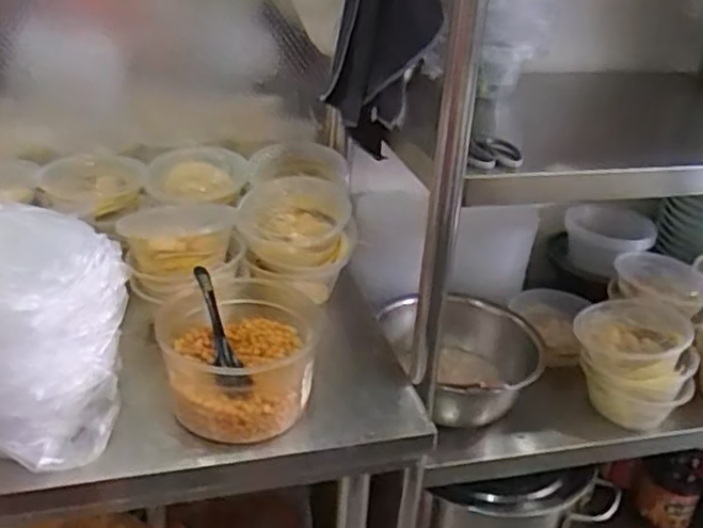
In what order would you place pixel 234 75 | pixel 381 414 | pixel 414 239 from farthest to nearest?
pixel 234 75 → pixel 414 239 → pixel 381 414

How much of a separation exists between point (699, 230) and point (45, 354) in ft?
4.394

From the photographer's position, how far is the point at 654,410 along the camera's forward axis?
3.847 feet

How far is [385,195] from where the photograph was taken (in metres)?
1.396

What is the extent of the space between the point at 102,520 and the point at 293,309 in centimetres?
47.4

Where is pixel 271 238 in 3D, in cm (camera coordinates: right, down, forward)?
(-12.0, -3.9, 109.7)

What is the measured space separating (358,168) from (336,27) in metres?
0.396

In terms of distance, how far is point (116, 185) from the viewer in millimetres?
1185

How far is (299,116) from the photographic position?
144.6 centimetres

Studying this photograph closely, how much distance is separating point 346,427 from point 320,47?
1.799ft

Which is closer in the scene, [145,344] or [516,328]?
[145,344]

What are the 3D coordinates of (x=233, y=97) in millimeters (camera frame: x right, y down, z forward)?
(-257, -361, 1570)

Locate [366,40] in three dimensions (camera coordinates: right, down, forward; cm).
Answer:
(2.3, -35.6, 115.0)

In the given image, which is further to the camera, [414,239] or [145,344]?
[414,239]

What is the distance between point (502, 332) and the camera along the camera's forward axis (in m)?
1.272

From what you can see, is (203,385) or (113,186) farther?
(113,186)

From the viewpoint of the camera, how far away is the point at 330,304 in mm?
1116

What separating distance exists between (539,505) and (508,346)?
9.96 inches

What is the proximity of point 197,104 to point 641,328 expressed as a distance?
1.005 metres

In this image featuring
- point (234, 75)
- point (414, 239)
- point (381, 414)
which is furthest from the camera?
point (234, 75)

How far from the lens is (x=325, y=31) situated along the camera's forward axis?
1.048m

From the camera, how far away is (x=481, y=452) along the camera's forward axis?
1.129 metres

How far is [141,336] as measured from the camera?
1.068 metres
